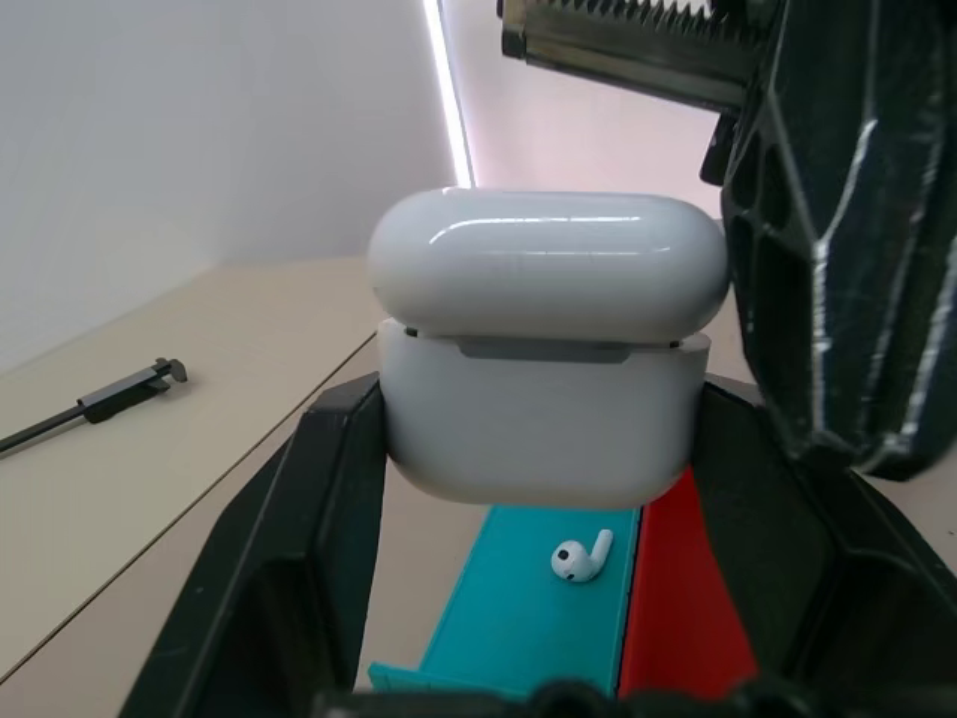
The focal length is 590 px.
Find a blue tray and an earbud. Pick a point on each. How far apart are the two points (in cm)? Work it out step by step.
Blue tray: at (519, 628), depth ~ 20.6 cm
Earbud: at (573, 564), depth ~ 21.7 cm
Gap across the image ~ 2.8 cm
Depth gap = 21.7 - 20.6 = 1.1 cm
Straight-line distance = sqrt(gap across the image**2 + depth gap**2) = sqrt(2.8**2 + 1.1**2) = 3.0 cm
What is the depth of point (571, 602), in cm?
21.3
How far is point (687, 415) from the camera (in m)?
0.09
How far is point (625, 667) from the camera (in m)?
0.15
